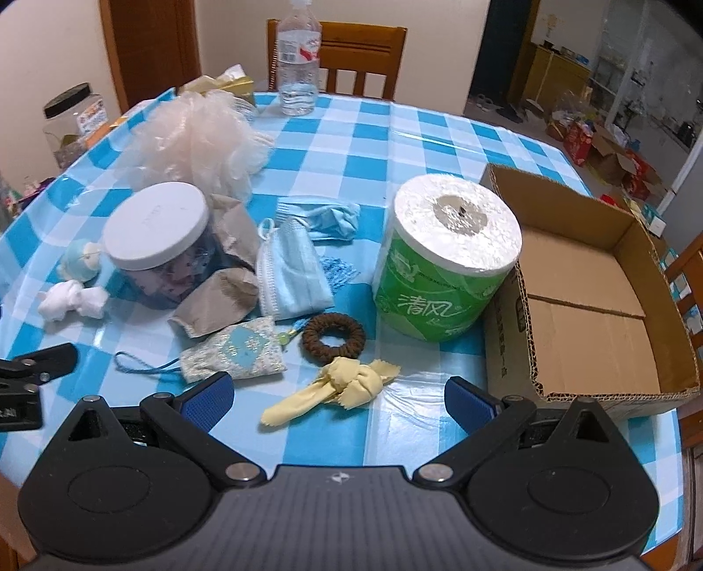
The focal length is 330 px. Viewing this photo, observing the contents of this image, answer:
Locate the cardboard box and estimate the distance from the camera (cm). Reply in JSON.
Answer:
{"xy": [584, 281], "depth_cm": 30.0}

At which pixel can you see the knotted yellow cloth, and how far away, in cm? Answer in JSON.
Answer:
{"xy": [338, 387], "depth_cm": 21.7}

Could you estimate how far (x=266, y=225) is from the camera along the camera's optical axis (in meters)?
0.31

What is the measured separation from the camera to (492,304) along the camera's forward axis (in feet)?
0.82

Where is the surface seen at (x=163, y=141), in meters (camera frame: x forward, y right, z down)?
(0.245, -0.166, -0.148)

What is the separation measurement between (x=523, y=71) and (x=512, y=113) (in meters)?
0.61

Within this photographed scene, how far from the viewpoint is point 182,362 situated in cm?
21.3

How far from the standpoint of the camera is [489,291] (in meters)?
0.21

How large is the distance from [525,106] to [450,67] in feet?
6.18

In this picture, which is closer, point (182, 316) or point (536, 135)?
point (182, 316)

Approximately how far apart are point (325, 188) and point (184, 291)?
0.666ft

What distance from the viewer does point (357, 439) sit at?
0.704 ft

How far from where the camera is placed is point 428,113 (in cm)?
53.6

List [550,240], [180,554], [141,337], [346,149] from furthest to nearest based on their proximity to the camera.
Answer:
1. [346,149]
2. [550,240]
3. [141,337]
4. [180,554]

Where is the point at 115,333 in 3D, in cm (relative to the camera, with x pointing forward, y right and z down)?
(24.3, -20.3, 2.9)

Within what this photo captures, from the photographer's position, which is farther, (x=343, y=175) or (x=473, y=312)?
(x=343, y=175)

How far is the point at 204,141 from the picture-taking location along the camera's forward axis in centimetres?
25.9

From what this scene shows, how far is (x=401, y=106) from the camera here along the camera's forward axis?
54.6 cm

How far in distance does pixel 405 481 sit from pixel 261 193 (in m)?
0.36
